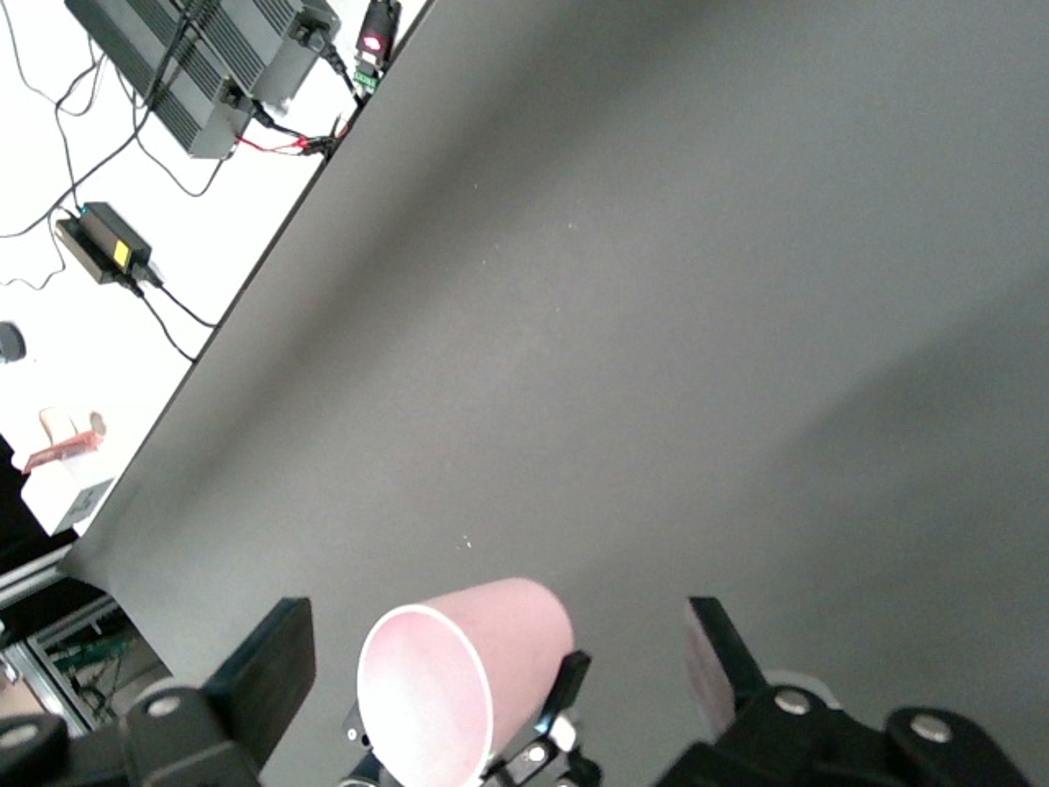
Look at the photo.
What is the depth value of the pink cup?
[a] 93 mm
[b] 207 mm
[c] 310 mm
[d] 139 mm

c

